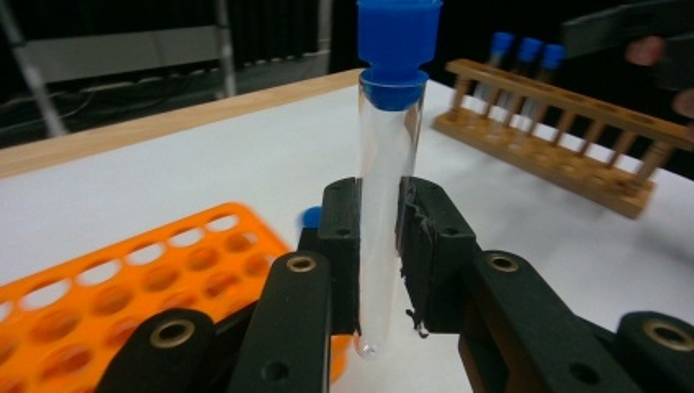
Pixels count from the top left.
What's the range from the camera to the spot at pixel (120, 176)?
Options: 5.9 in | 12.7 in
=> 12.7 in
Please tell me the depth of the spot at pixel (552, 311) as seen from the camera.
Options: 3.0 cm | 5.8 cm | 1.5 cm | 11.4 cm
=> 5.8 cm
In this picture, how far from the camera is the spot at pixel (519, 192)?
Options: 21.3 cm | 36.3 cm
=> 36.3 cm
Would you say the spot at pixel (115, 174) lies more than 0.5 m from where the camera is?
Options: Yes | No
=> No
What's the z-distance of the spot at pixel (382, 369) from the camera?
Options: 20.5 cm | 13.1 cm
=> 20.5 cm
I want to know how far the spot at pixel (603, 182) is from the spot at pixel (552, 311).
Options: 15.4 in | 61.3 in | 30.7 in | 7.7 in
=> 15.4 in
